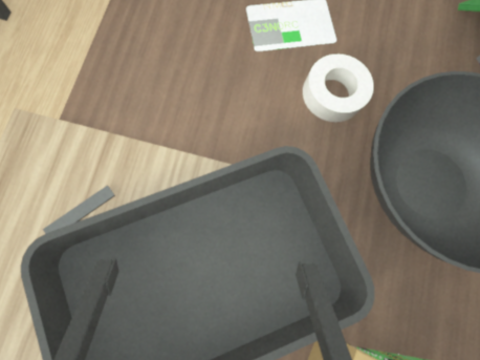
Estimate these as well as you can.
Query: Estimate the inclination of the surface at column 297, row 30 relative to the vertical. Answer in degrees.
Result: 90
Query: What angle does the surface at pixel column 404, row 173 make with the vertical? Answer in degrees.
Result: 90
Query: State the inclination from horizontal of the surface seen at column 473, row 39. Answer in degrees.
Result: 0
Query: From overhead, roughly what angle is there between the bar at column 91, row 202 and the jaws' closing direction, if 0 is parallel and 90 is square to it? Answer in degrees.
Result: 38
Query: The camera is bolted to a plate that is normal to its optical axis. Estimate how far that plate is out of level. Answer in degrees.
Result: 17
